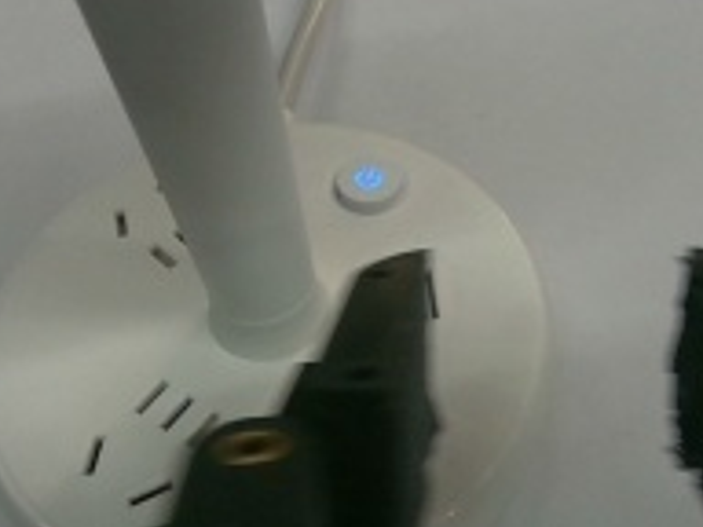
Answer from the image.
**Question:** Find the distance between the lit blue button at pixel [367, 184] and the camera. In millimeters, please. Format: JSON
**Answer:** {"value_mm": 187}

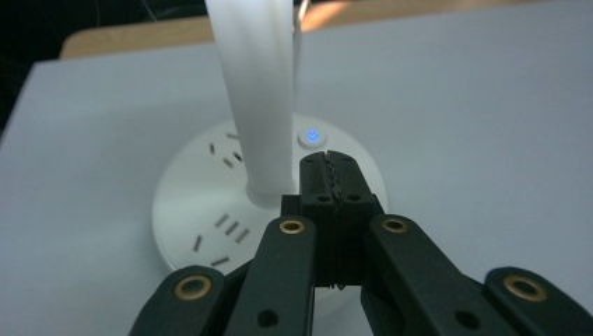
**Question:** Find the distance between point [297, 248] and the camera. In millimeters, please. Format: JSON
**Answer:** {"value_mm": 66}

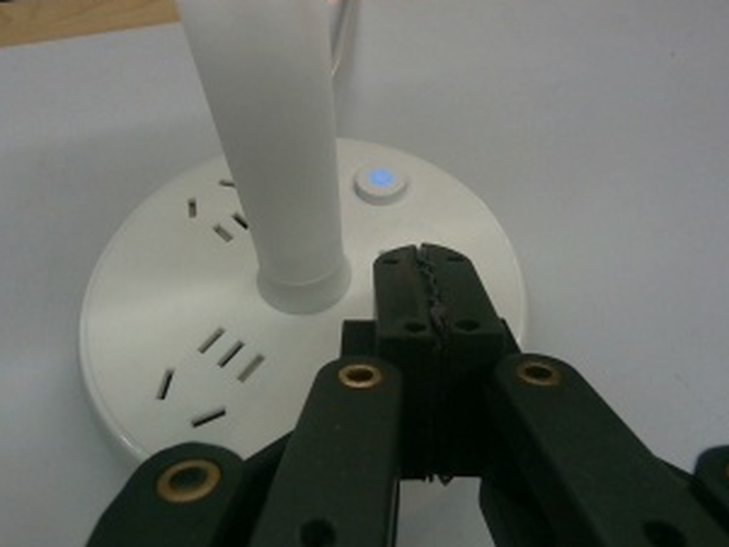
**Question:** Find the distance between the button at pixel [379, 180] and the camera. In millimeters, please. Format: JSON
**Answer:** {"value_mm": 157}

